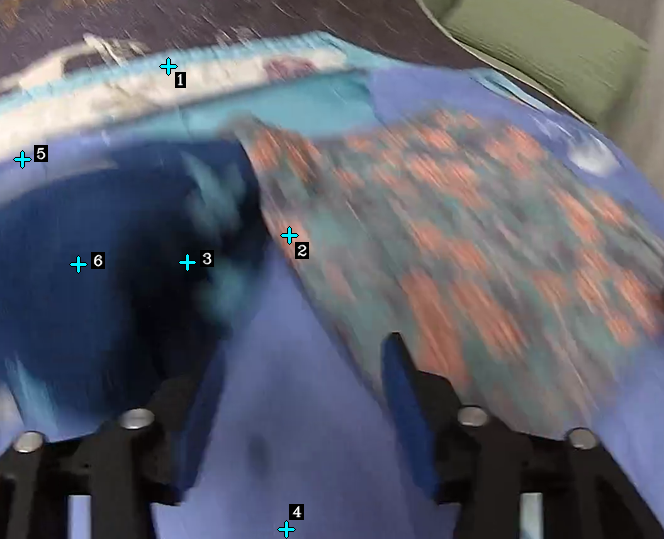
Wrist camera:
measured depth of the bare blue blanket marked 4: 111 mm.
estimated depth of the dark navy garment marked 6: 91 mm.
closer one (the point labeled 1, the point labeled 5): The point labeled 5.
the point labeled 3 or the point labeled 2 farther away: The point labeled 2.
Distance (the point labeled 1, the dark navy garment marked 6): 529 mm.
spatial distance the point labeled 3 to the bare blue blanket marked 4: 105 mm.
